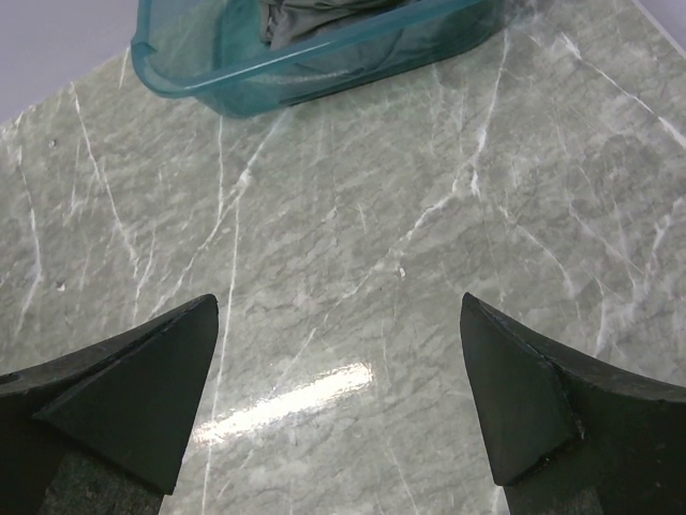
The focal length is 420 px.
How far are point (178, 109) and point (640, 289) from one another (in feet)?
1.539

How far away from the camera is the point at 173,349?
0.114 metres

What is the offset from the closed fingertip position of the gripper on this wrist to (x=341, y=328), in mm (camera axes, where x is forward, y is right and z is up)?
(185, -3, -40)

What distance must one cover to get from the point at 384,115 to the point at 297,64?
8.7 centimetres

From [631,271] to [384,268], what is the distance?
0.568ft

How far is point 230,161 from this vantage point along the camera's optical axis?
16.60 inches

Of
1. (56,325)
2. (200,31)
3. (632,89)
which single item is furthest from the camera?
(200,31)

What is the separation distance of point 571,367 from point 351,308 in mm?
257

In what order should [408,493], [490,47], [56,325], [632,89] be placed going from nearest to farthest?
1. [408,493]
2. [632,89]
3. [490,47]
4. [56,325]

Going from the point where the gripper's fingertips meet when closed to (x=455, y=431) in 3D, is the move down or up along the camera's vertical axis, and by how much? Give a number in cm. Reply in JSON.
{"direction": "down", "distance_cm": 10.2}

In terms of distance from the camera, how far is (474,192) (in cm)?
33.4

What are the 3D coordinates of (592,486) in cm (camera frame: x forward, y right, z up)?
(7.0, 4.0, -3.9)

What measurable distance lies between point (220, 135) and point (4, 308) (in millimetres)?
307

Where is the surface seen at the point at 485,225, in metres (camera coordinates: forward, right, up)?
(0.324, 0.102, 0.023)

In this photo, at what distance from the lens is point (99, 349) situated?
0.096 meters

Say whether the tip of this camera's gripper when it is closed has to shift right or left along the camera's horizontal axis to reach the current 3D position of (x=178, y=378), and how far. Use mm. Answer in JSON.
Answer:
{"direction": "left", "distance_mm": 43}

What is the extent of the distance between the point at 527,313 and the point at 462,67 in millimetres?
224

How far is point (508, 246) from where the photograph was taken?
12.35 inches

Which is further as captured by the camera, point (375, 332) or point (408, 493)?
point (375, 332)

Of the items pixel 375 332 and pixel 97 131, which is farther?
pixel 97 131

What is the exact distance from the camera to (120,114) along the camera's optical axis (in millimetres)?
497

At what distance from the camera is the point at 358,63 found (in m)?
0.369

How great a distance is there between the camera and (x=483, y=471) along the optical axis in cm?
27.5

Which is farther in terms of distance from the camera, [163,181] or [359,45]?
[163,181]

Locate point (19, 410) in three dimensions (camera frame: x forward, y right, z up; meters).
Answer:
(0.062, -0.050, -0.023)

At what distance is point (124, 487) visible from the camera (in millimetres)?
90

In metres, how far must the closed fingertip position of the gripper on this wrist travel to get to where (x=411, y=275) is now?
0.188
